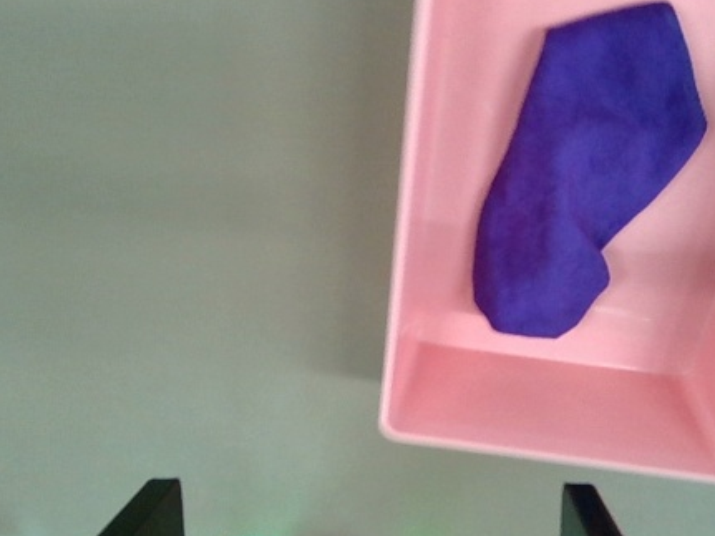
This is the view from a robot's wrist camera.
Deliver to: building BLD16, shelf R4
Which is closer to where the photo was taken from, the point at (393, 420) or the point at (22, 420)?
point at (393, 420)

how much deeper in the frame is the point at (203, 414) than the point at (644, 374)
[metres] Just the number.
0.103

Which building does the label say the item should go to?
BLD16

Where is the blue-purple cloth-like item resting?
inside the pink bin

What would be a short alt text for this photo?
Blue-purple cloth in a pink bin

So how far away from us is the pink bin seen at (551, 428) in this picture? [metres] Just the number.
0.433

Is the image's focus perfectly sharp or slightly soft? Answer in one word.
soft

